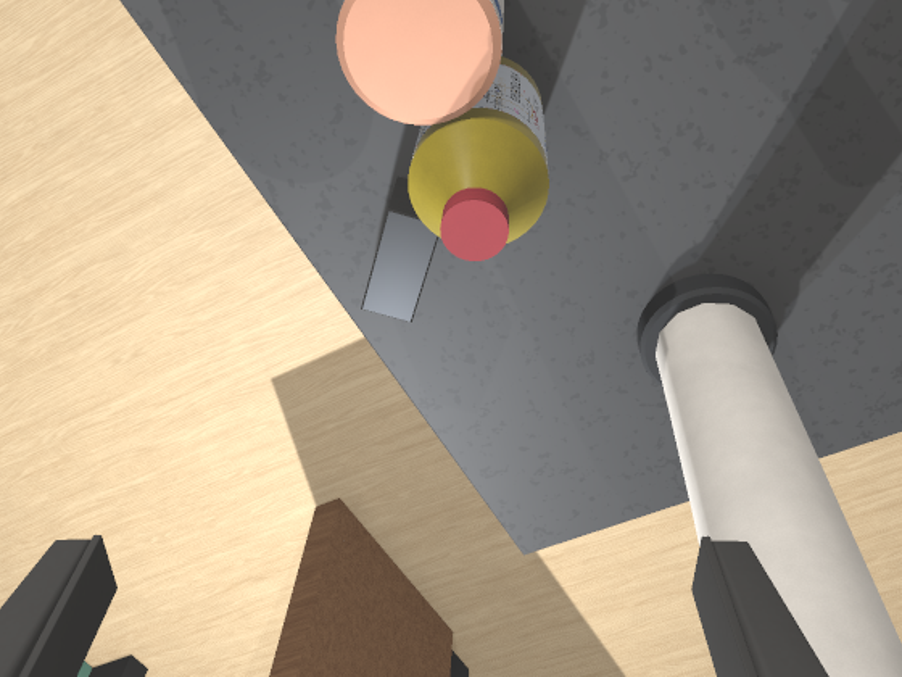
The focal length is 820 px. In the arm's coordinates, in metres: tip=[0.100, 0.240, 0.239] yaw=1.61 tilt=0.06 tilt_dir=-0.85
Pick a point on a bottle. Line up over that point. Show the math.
Bottle: pixel (484, 168)
Spot straight below the gripper: (474, 56)
Error right in the image: about 0.005 m
Error up in the image: about -0.045 m
Image right, in the arm's axes = (cos(yaw), sin(yaw)) = (cos(1.61), sin(1.61)) = (-0.039, 0.999)
Image up, in the arm's axes = (-sin(yaw), cos(yaw)) = (-0.999, -0.039)
Move = error right * image right + error up * image up = 0.005 * (-0.039, 0.999) + (-0.045) * (-0.999, -0.039) = (0.045, 0.007) m
Target = tip + move = (0.100, 0.240) + (0.045, 0.007) = (0.145, 0.247) m
Length of the move = sqrt(0.045^2 + 0.007^2) = 0.046 m
Already lined up (within 0.02 m)? 0.046 >= 0.02, so no
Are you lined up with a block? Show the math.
Block: pixel (400, 260)
Spot straight below the gripper: (474, 56)
Error right in the image: about -0.048 m
Error up in the image: about -0.140 m
Image right, in the arm's axes = (cos(yaw), sin(yaw)) = (cos(1.61), sin(1.61)) = (-0.039, 0.999)
Image up, in the arm's axes = (-sin(yaw), cos(yaw)) = (-0.999, -0.039)
Move = error right * image right + error up * image up = -0.048 * (-0.039, 0.999) + (-0.140) * (-0.999, -0.039) = (0.142, -0.042) m
Target = tip + move = (0.100, 0.240) + (0.142, -0.042) = (0.242, 0.198) m
Length of the move = sqrt(0.142^2 + (-0.042)^2) = 0.148 m
Lined up (within 0.02 m)? 0.148 >= 0.02, so no
